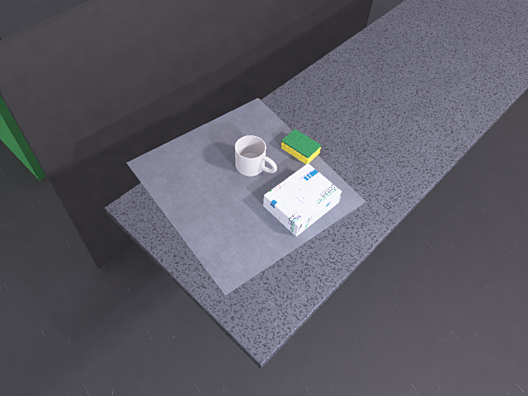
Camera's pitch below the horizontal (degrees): 55 degrees
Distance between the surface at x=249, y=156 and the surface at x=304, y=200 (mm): 207 mm
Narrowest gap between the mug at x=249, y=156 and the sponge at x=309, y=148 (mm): 60 mm
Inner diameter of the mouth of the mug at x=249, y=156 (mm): 71 mm
